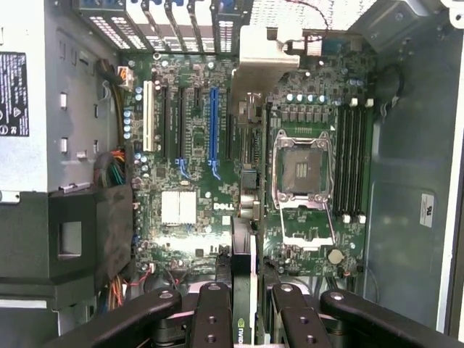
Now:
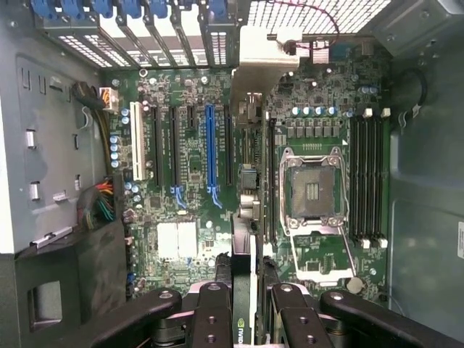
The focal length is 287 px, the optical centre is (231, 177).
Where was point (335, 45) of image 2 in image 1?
[327, 40]
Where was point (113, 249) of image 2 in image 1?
[123, 208]
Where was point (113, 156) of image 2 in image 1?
[126, 128]
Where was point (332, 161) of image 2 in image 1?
[320, 144]
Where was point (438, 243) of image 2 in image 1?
[406, 215]
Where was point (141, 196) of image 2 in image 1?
[149, 166]
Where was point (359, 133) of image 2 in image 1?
[345, 120]
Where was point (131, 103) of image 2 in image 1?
[145, 82]
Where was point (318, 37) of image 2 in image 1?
[313, 32]
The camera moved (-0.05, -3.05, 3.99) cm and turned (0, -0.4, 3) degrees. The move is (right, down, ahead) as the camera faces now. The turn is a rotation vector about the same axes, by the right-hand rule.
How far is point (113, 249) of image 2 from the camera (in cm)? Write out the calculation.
Match in image 1: (123, 208)
Lens distortion: small
Corrected for the turn = (123, 208) rotated by (0, 0.4, -3) degrees = (127, 213)
Shift in y = 213 - 249 = -36 px
Pixels from centre = 213 - 177 = 36 px
Depth = (focal length * move down - pixels from centre * move ahead) / shift = (287 * (-3.05) - 36 * 3.99) / (-36) = (-875.35 - 143.64) / (-36) = -1018.99 / (-36) = 28.3 cm
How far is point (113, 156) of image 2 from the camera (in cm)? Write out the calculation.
Match in image 1: (126, 128)
Lens distortion: small
Corrected for the turn = (126, 128) rotated by (0, 0.4, -3) degrees = (126, 134)
Shift in y = 134 - 156 = -22 px
Pixels from centre = 134 - 177 = -43 px
Depth = (focal length * move down - pixels from centre * move ahead) / shift = (287 * (-3.05) - (-43) * 3.99) / (-22) = (-875.35 - (-171.57)) / (-22) = -703.78 / (-22) = 32.0 cm
